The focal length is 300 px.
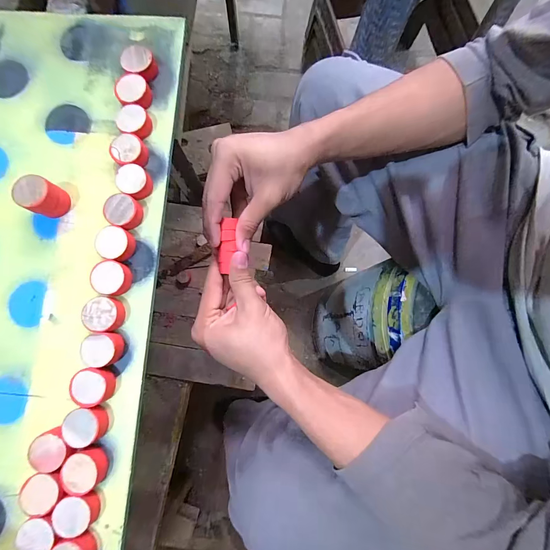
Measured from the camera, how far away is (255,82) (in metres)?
0.95

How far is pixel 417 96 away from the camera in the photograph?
29.5 cm

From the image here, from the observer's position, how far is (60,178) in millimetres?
210

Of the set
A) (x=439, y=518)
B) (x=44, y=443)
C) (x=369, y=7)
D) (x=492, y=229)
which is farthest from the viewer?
(x=369, y=7)

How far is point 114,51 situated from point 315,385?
12.05 inches

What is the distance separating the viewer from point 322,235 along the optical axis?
635 mm

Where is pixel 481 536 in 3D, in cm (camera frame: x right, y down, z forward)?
(14.3, 18.1, 20.6)

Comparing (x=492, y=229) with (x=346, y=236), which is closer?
(x=492, y=229)

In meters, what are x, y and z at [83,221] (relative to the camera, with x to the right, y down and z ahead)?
(-0.129, -0.036, 0.201)

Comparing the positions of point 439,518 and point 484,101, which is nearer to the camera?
point 439,518

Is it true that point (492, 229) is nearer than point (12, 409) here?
No

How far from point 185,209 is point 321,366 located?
516 millimetres

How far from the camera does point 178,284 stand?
0.53 metres

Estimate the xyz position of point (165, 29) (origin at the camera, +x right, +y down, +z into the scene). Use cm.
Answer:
(-8.2, -18.5, 22.5)

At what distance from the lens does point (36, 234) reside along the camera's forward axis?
205 millimetres

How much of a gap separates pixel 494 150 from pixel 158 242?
1.274ft

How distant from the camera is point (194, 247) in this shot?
0.54 metres

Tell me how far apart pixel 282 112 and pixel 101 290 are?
3.030ft

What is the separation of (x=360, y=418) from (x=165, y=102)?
29.1 cm

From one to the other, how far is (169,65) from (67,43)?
82 millimetres

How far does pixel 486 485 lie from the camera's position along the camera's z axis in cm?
23.3

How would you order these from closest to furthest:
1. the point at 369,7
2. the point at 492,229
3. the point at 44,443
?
1. the point at 44,443
2. the point at 492,229
3. the point at 369,7

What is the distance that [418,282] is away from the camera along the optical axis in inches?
16.69
